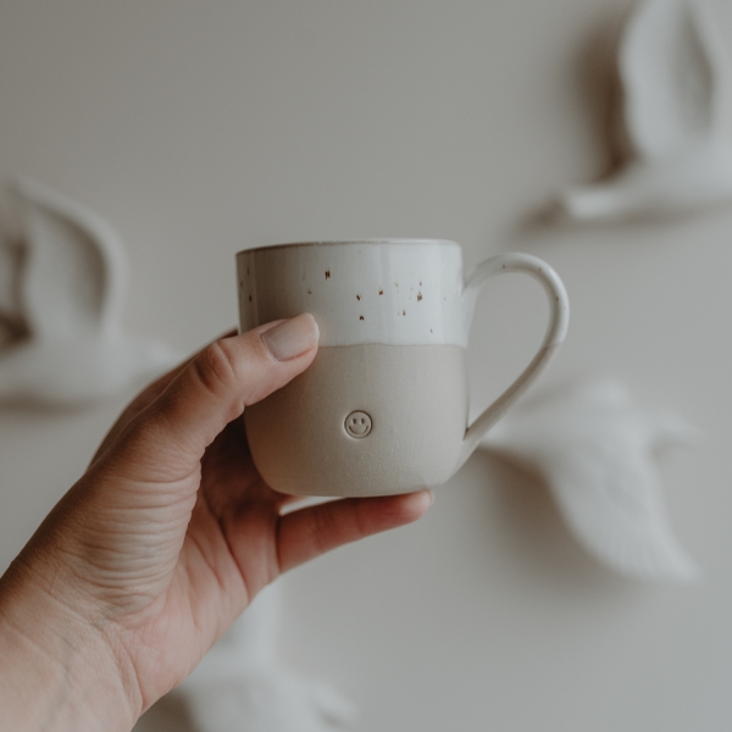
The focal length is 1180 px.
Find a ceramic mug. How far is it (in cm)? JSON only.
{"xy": [376, 361], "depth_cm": 43.9}
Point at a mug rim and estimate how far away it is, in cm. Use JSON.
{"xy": [351, 240], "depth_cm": 43.1}
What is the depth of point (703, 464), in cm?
60.2
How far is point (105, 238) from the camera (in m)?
0.597
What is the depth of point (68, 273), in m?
0.607
